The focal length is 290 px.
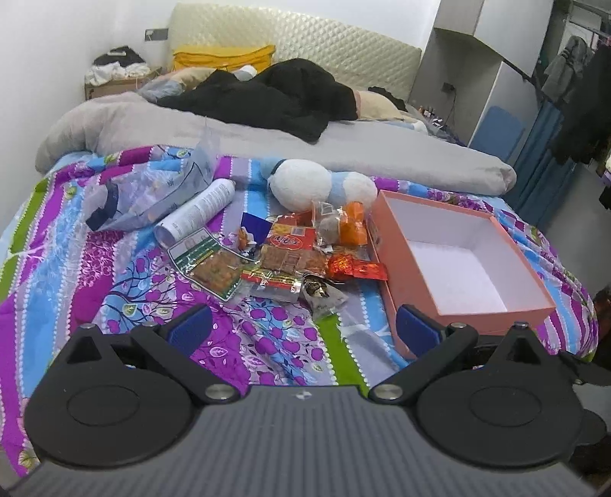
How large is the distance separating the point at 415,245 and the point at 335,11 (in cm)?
185.4

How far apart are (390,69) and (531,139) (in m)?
1.484

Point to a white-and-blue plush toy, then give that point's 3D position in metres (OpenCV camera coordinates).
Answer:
(316, 185), at (0.024, -0.114, 0.583)

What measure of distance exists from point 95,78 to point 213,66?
0.760 metres

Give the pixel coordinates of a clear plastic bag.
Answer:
(153,195)

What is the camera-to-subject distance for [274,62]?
5.425 feet

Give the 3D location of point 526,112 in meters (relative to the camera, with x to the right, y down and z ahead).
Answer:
(1.903, -1.108, 1.715)

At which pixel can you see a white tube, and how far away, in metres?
[197,214], 0.499 metres

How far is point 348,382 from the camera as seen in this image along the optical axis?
35.6 cm

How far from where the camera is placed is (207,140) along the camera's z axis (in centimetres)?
51.2

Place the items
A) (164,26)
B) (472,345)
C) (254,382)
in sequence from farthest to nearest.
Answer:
(164,26) > (254,382) > (472,345)

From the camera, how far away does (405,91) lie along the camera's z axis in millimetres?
1945

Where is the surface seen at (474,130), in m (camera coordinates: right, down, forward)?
(1.308, -0.852, 1.816)

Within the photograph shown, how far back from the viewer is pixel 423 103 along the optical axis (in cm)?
204.7

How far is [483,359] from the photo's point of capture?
80mm

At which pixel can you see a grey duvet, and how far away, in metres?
[343, 153], 0.812 metres

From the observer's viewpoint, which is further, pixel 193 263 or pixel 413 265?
pixel 193 263

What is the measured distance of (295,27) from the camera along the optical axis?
1.533 meters

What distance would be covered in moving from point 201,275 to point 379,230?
1.111 feet

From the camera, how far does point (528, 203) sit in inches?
79.14
